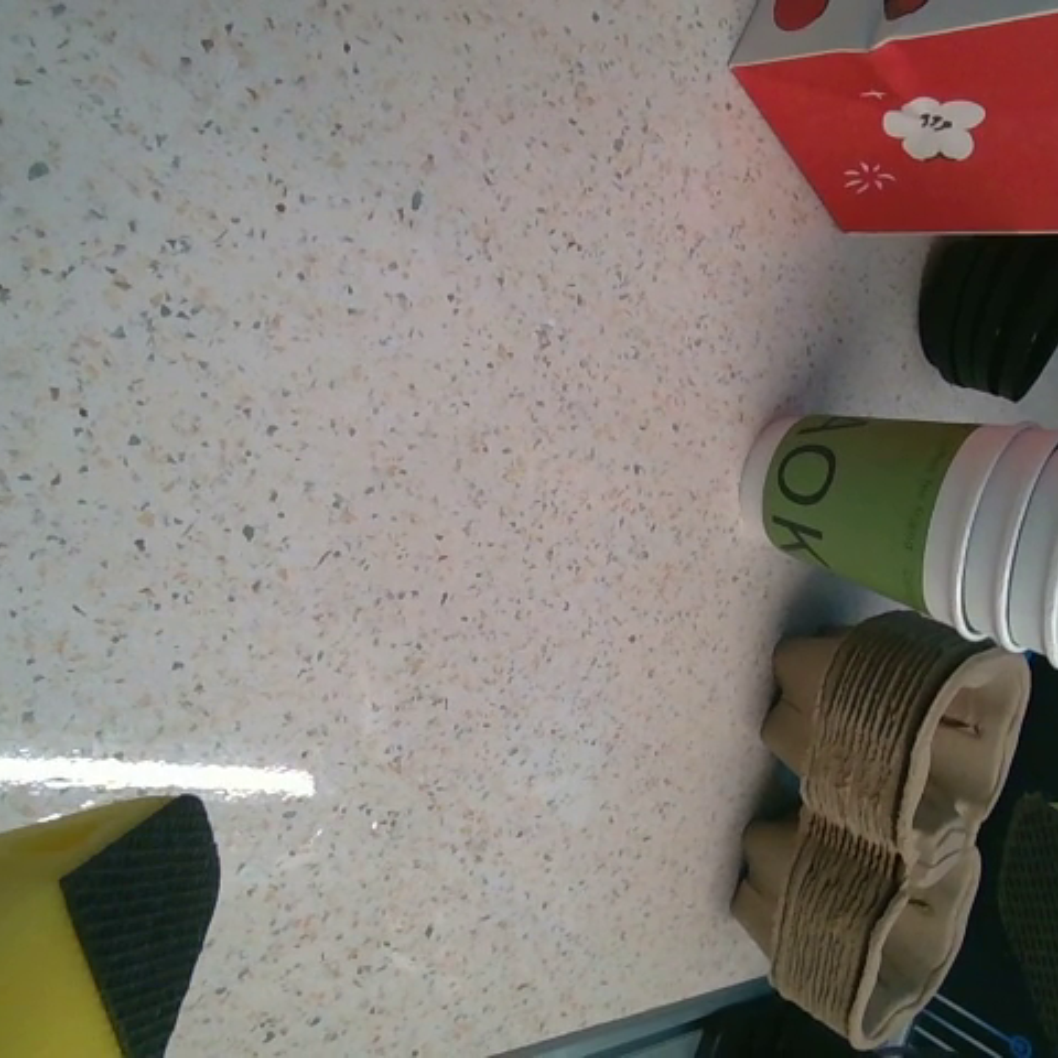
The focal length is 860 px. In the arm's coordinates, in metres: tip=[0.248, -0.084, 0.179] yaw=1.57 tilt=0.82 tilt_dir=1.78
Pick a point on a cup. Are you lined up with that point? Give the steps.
Cup: at (843, 490)
Spot straight below the gripper: (99, 516)
Gap right in the picture: about 0.256 m
Gap up in the picture: about -0.035 m, after correcting for the viewing angle (in raw pixels, the point is above the landing spot)
Picture right, in the arm's axes = (cos(yaw), sin(yaw)) = (cos(1.57), sin(1.57)) = (0.001, 1.000)
Picture up, in the arm's axes = (-sin(yaw), cos(yaw)) = (-1.000, 0.001)
Move = gap right * picture right + gap up * picture up = 0.256 * (0.001, 1.000) + (-0.035) * (-1.000, 0.001) = (0.035, 0.256) m
Goal = tip + move = (0.248, -0.084) + (0.035, 0.256) = (0.283, 0.172) m
Length of the move = sqrt(0.035^2 + 0.256^2) = 0.258 m
Lined up (within 0.02 m)? 0.258 >= 0.02, so no
